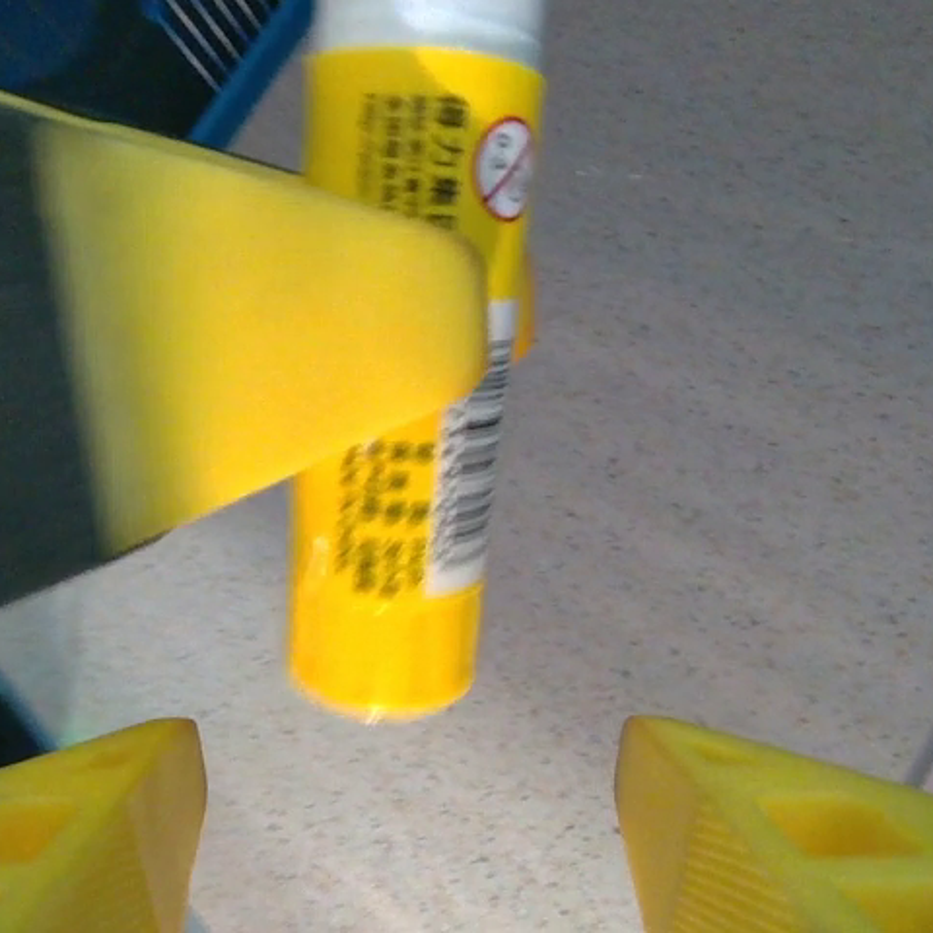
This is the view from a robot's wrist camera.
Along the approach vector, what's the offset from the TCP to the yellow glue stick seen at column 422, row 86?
11 mm
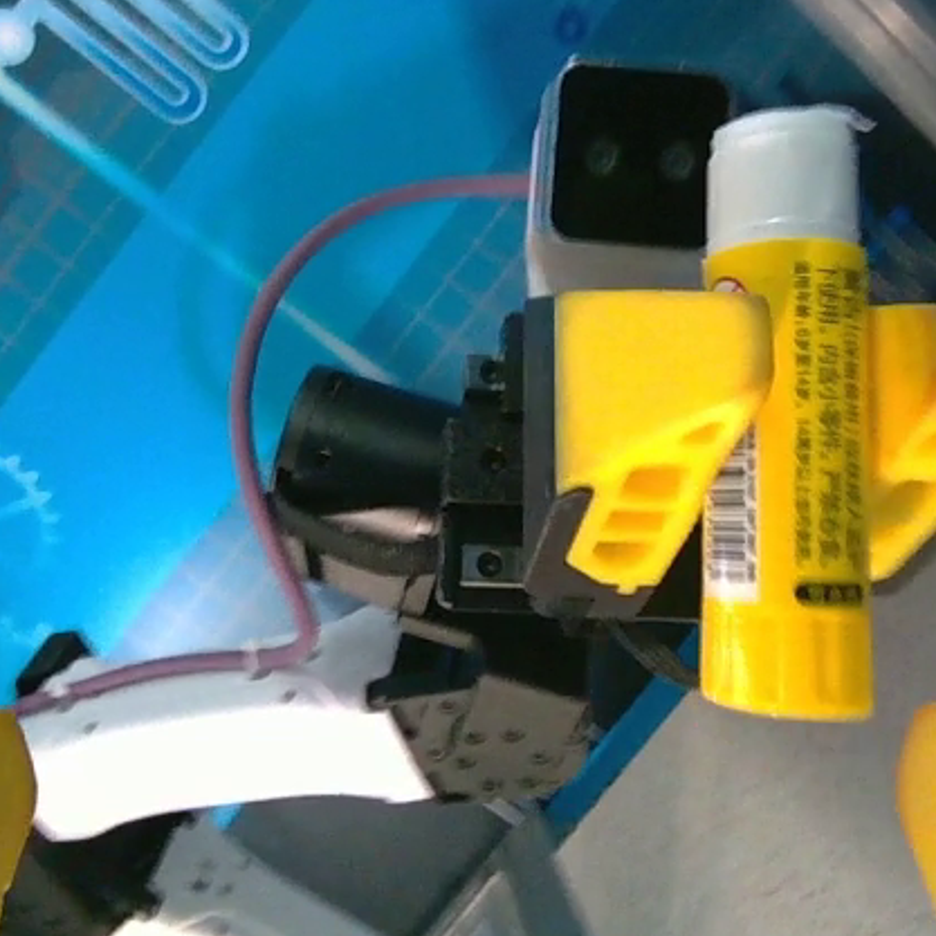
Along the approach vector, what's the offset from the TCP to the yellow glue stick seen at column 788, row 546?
41 mm
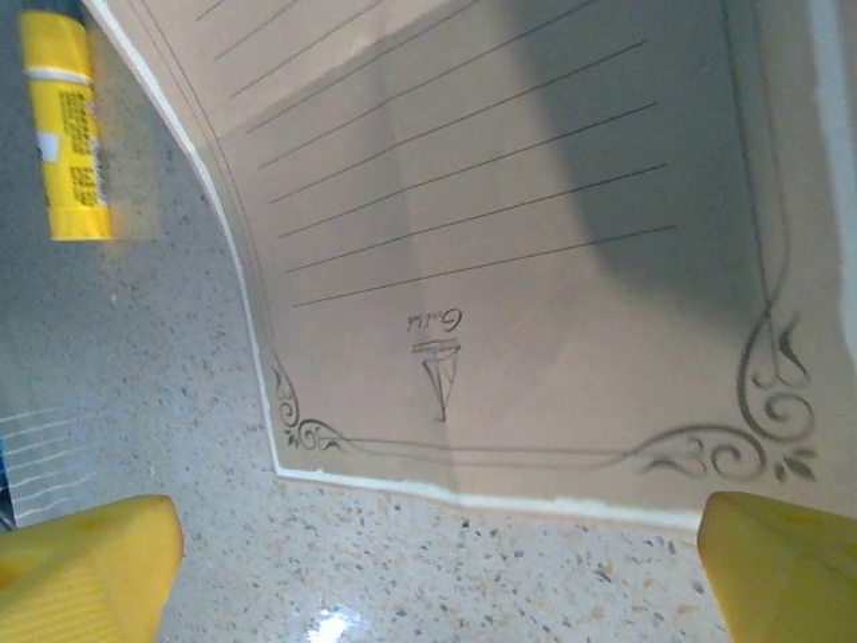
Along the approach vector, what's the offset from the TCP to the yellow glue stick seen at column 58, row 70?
194 mm
